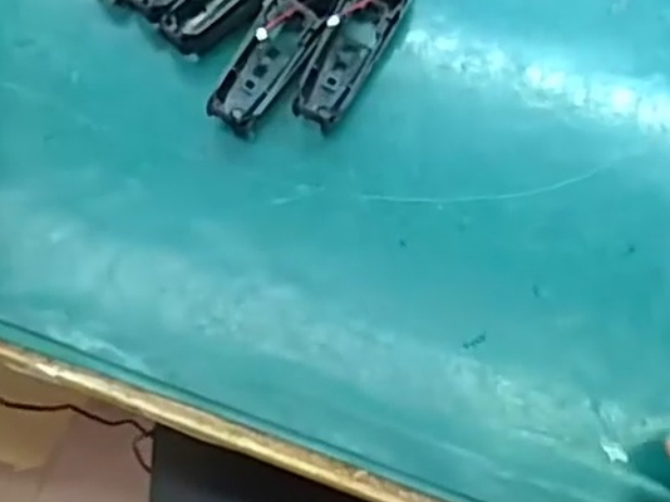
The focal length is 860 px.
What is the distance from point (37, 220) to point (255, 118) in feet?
0.408

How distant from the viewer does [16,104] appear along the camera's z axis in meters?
0.462

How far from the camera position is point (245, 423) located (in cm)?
41.8

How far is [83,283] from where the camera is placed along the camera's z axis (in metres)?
0.440

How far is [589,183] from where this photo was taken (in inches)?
17.05

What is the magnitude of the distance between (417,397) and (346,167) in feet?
0.405

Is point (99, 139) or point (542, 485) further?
point (99, 139)

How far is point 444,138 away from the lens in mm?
442

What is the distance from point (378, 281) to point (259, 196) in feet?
0.251

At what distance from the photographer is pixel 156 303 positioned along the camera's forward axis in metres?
0.434

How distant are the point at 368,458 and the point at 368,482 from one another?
11 mm

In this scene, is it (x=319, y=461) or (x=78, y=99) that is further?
(x=78, y=99)

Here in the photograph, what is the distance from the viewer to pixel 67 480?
46.30 inches

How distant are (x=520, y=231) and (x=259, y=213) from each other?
134mm

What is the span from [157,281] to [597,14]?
0.271m

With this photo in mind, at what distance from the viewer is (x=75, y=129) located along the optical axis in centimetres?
45.8

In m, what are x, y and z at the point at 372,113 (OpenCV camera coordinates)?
(0.020, -0.072, 0.449)

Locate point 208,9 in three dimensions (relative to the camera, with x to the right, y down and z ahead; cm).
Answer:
(-6.7, -12.9, 45.9)

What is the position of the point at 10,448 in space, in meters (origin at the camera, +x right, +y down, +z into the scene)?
(-0.377, 0.230, 1.023)

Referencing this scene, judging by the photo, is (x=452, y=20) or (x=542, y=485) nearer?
(x=542, y=485)

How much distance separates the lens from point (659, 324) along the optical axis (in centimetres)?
41.4
